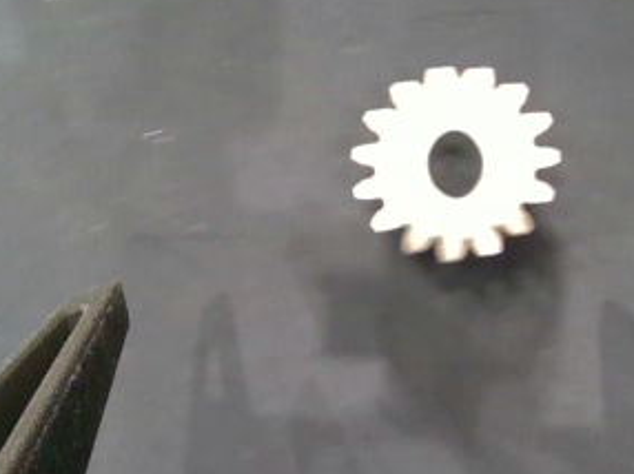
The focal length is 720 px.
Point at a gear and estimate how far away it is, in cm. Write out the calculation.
Location: (464, 105)
Edge pixels: (358, 163), (557, 163)
Span in pixels = 557 - 358 = 199 px
True span: about 4.3 cm
Depth = focal length * true span / span in pixels = 720 * 4.3 / 199 = 15.6 cm
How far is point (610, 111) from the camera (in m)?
0.177
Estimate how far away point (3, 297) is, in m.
0.191
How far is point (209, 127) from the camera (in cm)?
18.2
